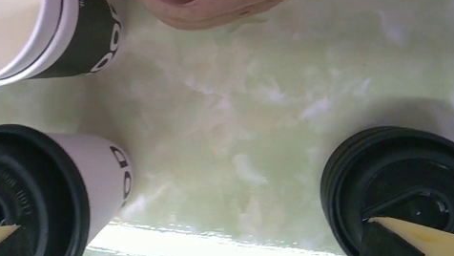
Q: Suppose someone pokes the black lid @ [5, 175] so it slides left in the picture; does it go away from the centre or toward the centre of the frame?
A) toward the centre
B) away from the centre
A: B) away from the centre
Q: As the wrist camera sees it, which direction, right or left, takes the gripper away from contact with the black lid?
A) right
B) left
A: A) right
